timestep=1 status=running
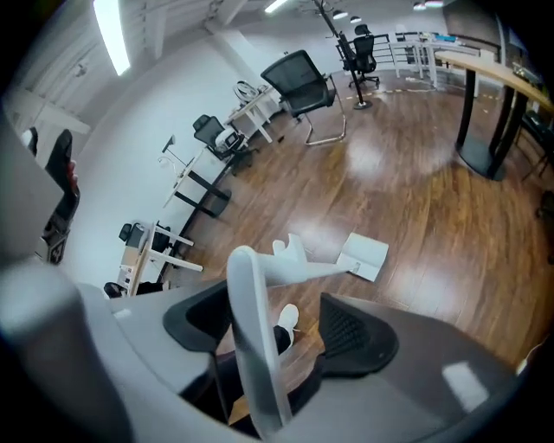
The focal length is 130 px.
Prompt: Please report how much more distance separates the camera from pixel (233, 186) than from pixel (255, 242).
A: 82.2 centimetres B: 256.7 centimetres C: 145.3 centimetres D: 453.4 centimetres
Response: A

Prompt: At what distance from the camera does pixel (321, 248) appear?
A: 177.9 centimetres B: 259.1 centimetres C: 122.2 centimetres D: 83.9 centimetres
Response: D

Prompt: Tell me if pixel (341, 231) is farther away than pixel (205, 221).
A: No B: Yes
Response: A

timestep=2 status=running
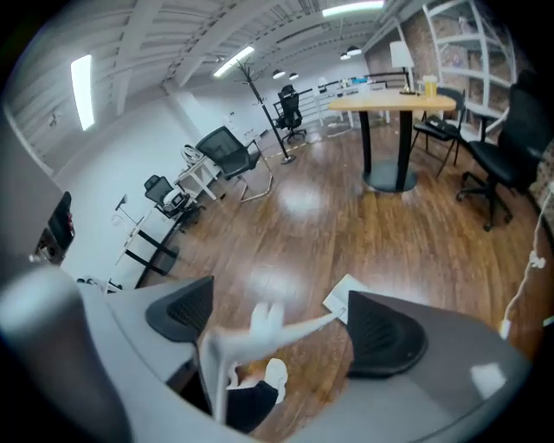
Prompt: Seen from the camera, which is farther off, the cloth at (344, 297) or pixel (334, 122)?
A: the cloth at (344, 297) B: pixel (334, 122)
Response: B

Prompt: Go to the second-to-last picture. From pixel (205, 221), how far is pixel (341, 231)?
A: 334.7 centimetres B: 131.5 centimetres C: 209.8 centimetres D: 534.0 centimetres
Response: C

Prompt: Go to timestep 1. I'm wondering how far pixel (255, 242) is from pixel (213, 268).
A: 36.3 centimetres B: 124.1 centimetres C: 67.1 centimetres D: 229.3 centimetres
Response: C

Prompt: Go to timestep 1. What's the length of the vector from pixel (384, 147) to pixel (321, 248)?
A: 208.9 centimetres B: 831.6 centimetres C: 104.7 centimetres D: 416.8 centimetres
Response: C

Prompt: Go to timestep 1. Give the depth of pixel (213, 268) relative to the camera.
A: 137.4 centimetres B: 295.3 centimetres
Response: A

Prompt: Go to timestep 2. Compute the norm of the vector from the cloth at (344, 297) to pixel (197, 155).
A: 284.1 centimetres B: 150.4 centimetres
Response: A

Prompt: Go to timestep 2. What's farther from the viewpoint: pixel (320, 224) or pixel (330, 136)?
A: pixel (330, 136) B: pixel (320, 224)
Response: A

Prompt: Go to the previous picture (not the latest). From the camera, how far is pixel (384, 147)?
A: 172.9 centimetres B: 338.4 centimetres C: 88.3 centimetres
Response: C

